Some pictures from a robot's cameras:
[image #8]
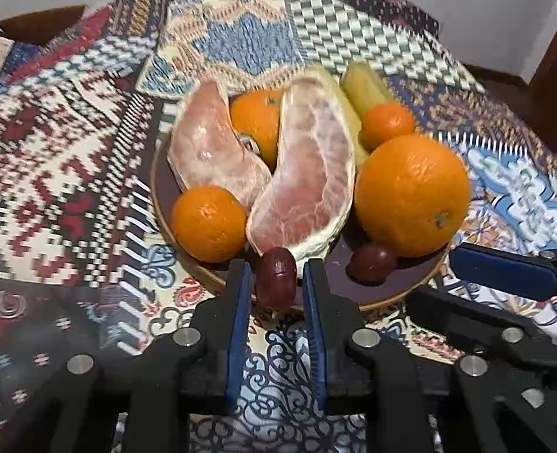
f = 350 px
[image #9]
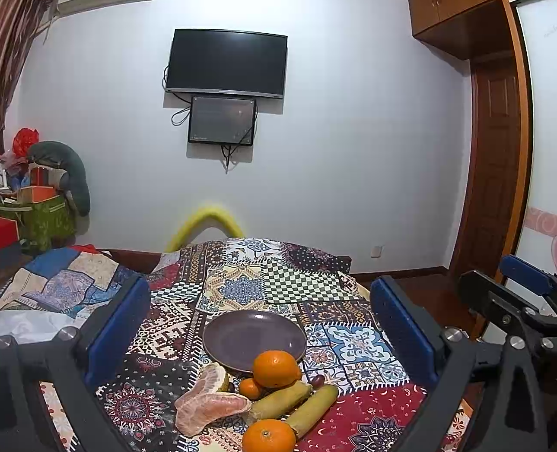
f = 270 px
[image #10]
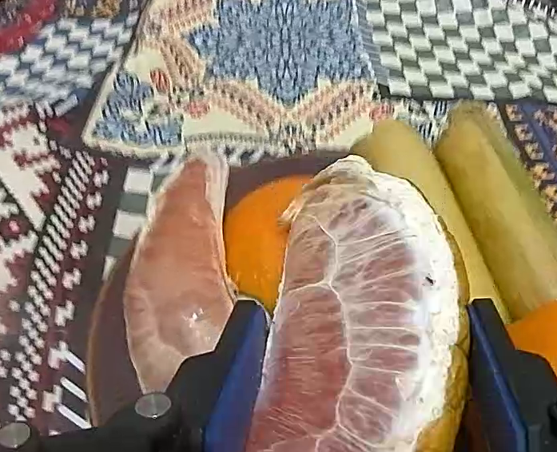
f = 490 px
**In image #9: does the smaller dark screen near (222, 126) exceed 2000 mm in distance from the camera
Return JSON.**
{"estimate": false}

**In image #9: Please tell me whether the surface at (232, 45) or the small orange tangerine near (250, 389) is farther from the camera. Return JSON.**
{"estimate": "surface at (232, 45)"}

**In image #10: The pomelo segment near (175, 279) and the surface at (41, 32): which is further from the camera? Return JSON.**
{"estimate": "surface at (41, 32)"}

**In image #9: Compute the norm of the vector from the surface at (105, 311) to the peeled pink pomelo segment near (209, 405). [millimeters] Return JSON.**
{"estimate_mm": 288}

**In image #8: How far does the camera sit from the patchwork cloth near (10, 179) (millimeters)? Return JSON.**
{"estimate_mm": 176}

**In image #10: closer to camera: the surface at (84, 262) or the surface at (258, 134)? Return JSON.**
{"estimate": "surface at (84, 262)"}

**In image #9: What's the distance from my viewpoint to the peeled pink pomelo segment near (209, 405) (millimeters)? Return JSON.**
{"estimate_mm": 277}

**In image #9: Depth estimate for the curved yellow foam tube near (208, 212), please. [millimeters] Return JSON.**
{"estimate_mm": 1633}

